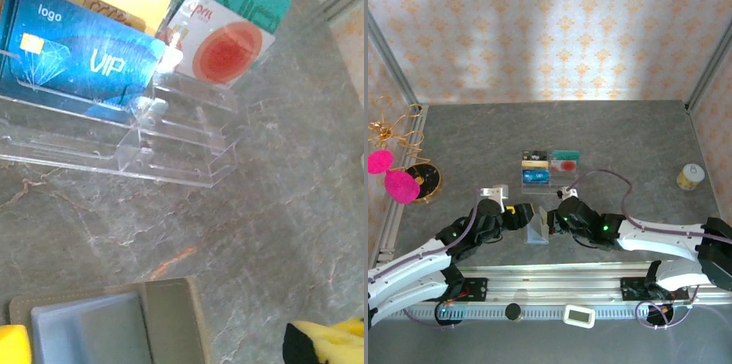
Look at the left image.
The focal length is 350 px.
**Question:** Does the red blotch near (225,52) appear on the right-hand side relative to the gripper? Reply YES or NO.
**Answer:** YES

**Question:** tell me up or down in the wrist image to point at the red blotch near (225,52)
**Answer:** up

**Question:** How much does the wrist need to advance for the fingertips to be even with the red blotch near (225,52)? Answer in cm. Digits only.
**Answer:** 21.4

